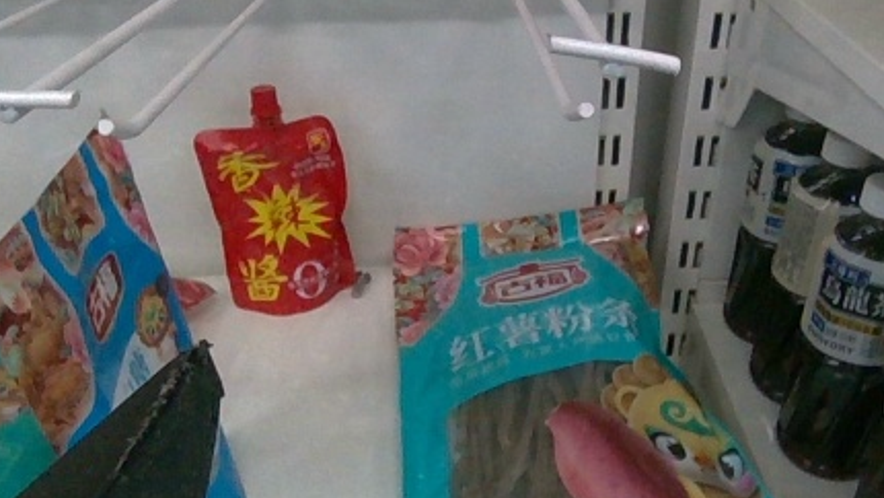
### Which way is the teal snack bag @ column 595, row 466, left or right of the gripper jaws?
right

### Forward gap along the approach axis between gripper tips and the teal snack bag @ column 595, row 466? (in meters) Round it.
0.22

